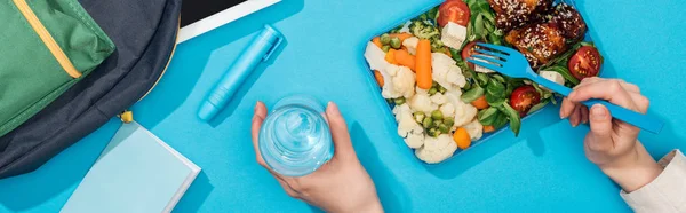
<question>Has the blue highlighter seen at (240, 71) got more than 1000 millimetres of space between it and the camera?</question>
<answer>No</answer>
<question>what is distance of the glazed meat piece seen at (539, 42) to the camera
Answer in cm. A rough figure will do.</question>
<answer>It's about 77 centimetres away.</answer>
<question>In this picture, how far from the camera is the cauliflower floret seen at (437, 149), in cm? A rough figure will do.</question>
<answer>80 centimetres.</answer>
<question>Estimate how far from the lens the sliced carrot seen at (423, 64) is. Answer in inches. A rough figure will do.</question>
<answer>Looks like 31 inches.</answer>
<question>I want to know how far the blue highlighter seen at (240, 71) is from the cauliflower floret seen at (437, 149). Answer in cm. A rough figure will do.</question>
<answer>That's roughly 19 centimetres.</answer>
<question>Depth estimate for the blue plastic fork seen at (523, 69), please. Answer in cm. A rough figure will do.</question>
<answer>That's 77 centimetres.</answer>
